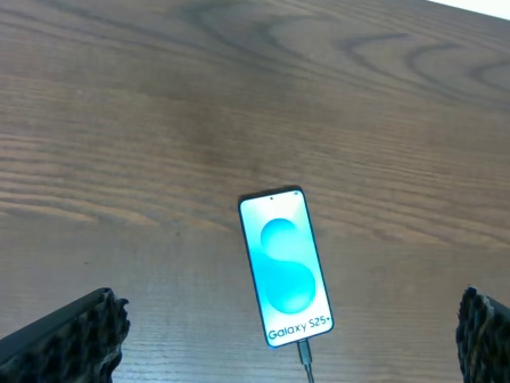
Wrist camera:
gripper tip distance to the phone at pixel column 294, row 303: 31 centimeters.
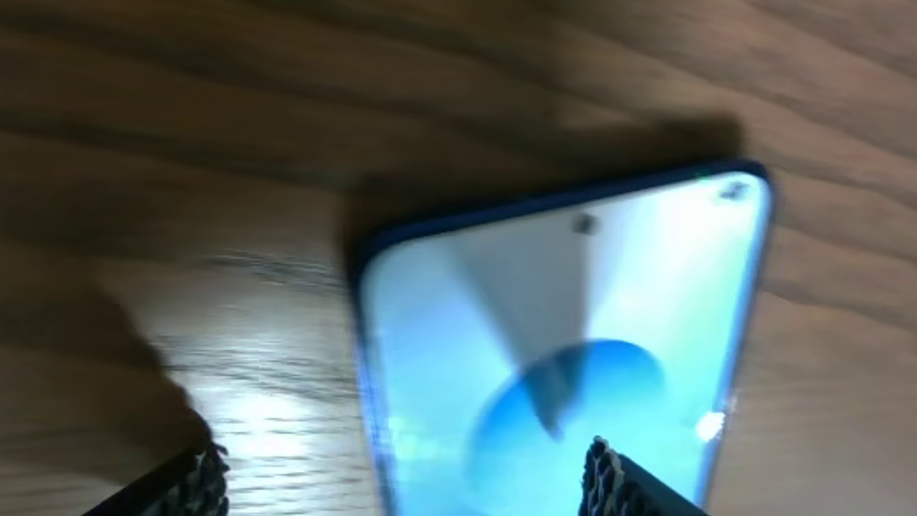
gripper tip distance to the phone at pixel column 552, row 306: 4 centimeters.
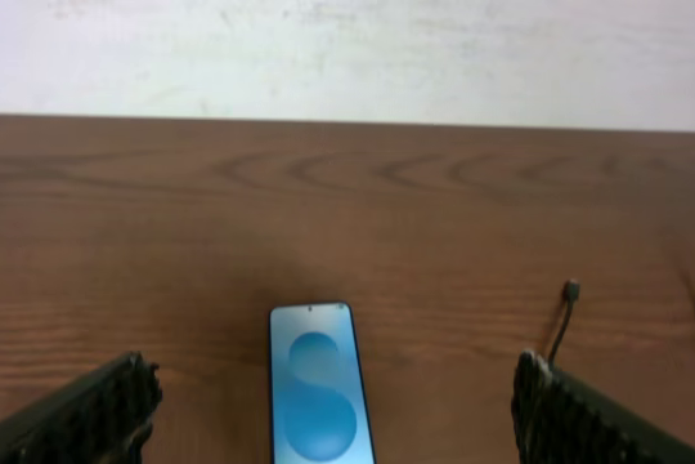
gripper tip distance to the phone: 26 centimeters.
